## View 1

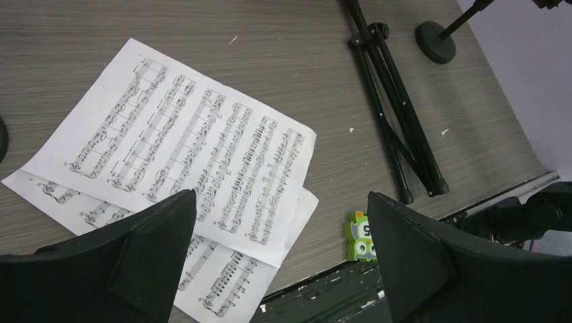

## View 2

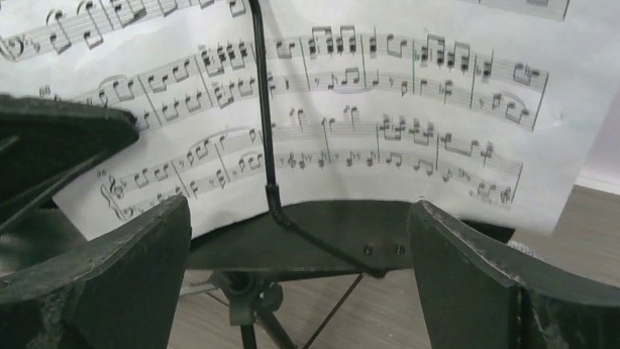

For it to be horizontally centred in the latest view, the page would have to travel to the left.
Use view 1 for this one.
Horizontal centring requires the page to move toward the right.
